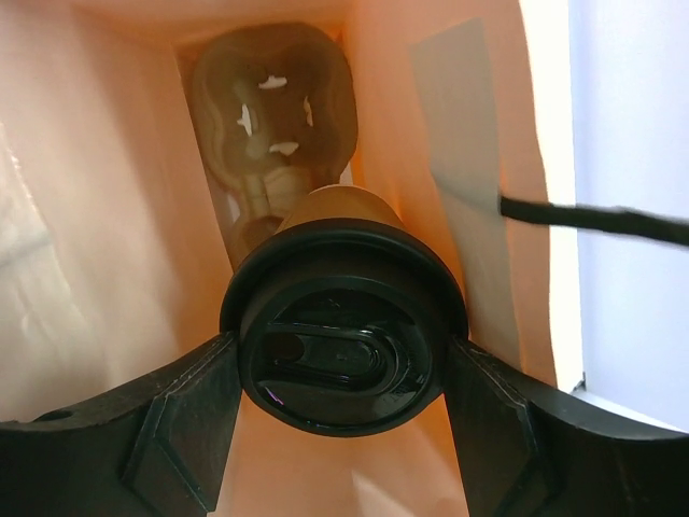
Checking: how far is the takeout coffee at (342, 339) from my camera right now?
about 5.5 inches
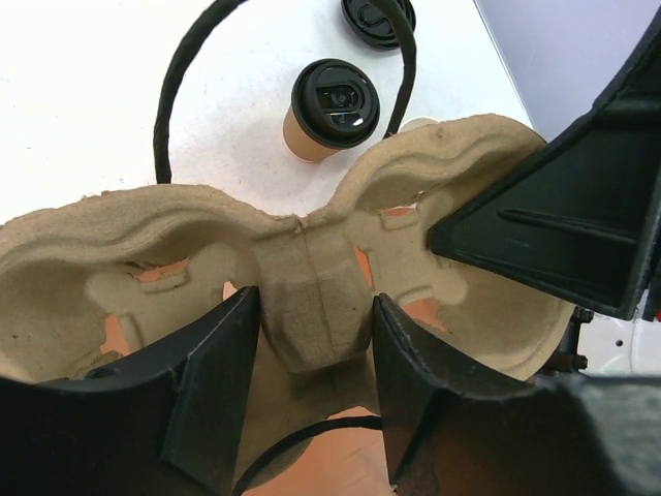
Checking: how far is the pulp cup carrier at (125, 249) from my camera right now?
about 5.2 inches
